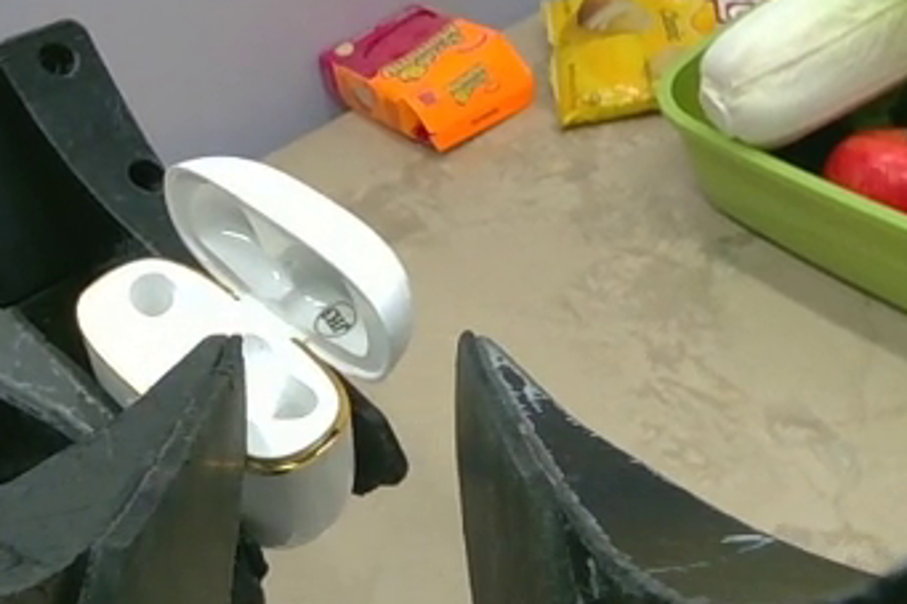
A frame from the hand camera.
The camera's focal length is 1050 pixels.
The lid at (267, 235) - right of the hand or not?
no
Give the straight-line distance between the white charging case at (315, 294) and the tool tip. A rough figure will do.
2 centimetres
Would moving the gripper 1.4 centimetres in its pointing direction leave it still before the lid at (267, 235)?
yes
